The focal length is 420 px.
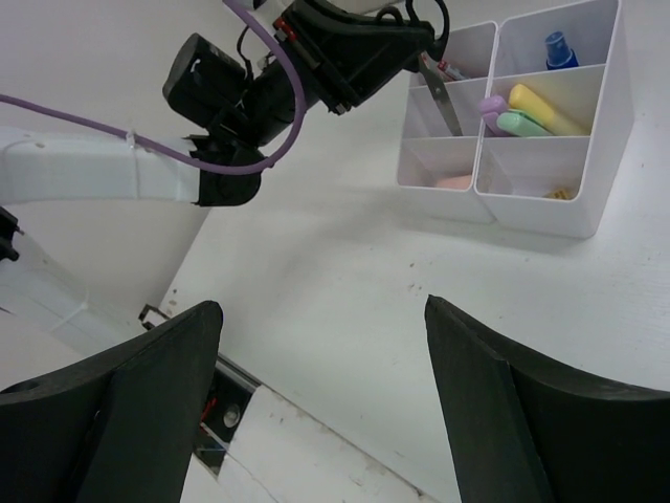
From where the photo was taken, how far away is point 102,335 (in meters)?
0.461

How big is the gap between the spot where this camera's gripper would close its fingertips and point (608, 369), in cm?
29.1

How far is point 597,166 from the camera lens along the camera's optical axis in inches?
13.28

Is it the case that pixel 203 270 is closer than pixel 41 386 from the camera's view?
No

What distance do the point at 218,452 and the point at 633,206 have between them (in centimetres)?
55.4

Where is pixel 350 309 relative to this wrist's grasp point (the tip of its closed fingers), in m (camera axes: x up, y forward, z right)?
(-0.049, 0.366, 0.022)

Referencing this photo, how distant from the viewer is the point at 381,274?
0.508m

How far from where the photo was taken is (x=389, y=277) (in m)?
0.498

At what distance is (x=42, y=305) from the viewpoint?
41.1cm

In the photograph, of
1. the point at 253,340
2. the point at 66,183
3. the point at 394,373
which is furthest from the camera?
the point at 253,340

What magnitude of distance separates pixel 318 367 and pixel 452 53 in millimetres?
384

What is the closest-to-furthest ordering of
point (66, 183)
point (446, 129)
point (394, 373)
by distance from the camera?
point (66, 183) → point (394, 373) → point (446, 129)

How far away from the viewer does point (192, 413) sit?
119 mm

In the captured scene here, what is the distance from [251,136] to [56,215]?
50.6 cm

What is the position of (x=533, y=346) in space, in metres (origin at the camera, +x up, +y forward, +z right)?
(-0.082, 0.367, 0.175)

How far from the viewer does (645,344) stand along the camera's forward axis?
318mm

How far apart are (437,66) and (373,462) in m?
0.412

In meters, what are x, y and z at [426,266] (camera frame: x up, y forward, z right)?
(-0.014, 0.472, 0.102)

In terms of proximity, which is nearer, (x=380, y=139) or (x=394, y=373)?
(x=394, y=373)

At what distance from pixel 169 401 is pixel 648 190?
42.2 cm

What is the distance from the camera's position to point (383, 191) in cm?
56.7

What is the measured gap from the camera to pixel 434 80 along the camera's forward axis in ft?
1.333

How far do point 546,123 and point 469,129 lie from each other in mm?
107

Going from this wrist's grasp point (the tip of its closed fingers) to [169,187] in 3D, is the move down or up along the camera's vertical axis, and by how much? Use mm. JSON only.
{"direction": "up", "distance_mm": 84}

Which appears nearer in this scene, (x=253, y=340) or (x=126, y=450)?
(x=126, y=450)

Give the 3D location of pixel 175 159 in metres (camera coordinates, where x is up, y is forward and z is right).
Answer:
(0.089, 0.389, -0.153)

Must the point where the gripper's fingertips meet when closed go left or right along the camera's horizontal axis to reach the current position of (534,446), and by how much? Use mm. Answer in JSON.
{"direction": "right", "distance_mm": 38}
